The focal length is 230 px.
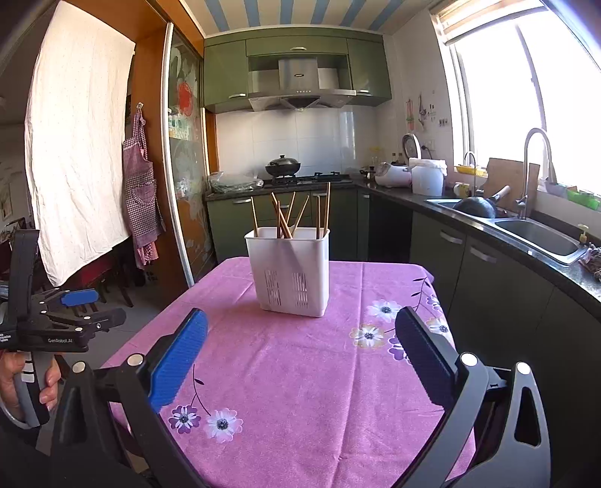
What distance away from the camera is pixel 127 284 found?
1991 millimetres

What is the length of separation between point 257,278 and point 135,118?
1.449 meters

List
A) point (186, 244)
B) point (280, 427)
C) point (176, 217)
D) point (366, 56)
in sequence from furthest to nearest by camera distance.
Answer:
point (366, 56) > point (186, 244) > point (176, 217) > point (280, 427)

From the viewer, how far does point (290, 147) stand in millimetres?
2198

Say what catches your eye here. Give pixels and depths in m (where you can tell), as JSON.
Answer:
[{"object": "white slotted utensil holder", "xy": [291, 272], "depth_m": 0.395}, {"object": "dark kitchen counter", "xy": [514, 246]}, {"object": "pink flowered tablecloth", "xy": [301, 375], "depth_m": 0.295}]

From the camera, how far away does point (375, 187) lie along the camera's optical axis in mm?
1528

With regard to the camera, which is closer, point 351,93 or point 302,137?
point 351,93

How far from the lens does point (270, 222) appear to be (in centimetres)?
191.2

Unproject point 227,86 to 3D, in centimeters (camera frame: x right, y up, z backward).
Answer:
(-62.7, 142.7, -160.7)

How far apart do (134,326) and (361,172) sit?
238.7cm

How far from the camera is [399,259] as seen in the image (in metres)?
1.252

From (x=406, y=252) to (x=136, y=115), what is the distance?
1.850 m

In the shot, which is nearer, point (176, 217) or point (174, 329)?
point (174, 329)

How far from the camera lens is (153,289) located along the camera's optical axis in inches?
76.44

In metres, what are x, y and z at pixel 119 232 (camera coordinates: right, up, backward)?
(-1.064, 0.089, -1.073)

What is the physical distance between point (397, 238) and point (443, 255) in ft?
1.442

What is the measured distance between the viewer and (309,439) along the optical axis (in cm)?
19.8

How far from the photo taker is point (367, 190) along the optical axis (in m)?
1.611
